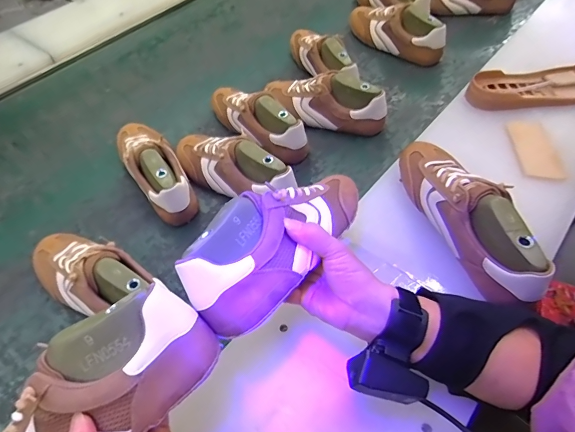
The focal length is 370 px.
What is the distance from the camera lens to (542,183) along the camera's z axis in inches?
21.88

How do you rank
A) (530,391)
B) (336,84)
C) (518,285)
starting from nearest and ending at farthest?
(530,391), (518,285), (336,84)

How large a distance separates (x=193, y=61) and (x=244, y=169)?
1.548ft

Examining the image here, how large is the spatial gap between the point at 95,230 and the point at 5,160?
0.305 meters

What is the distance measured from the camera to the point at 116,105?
83.2cm

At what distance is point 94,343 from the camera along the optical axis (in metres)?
0.285

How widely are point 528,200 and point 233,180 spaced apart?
18.13 inches

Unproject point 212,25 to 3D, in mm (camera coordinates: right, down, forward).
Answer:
(-207, -525, 1028)

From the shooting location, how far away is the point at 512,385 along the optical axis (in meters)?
0.345

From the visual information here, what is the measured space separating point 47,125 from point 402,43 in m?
0.811

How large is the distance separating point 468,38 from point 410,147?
0.663m

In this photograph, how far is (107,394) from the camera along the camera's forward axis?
0.271 m

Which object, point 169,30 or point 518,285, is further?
point 169,30

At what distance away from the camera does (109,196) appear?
2.195 ft

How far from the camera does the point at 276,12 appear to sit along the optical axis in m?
1.047

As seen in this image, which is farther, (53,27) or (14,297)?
(53,27)

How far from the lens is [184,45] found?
0.991 metres

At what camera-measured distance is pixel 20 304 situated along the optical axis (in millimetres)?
540

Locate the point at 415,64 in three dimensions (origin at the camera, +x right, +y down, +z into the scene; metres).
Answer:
(0.299, -0.355, 0.879)

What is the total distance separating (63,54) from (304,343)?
0.971 m

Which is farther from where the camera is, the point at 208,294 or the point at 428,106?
the point at 428,106

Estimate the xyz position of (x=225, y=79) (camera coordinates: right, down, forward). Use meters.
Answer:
(-0.150, -0.327, 0.896)

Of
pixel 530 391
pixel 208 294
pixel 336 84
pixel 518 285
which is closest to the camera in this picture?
pixel 208 294
